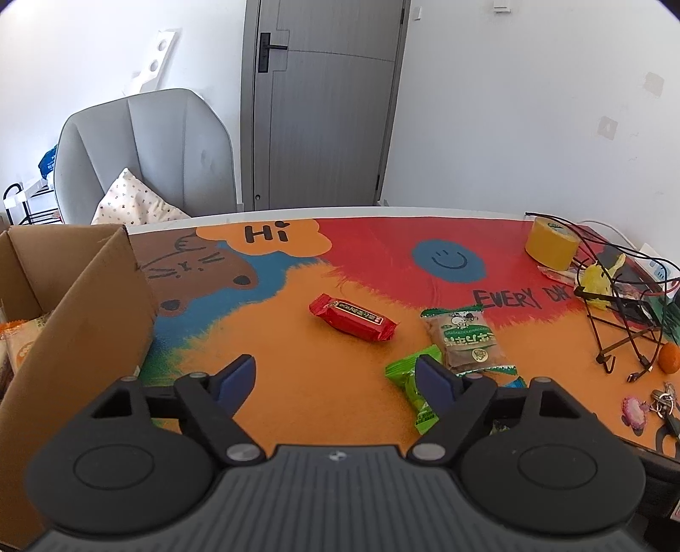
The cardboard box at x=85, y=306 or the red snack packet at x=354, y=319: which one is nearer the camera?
cardboard box
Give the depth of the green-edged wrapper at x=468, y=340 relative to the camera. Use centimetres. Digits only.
22.3
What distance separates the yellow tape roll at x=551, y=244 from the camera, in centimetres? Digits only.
35.0
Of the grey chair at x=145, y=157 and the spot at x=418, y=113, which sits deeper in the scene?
spot at x=418, y=113
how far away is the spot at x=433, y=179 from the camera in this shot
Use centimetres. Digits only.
132.8
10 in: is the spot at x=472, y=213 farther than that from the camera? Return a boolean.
true
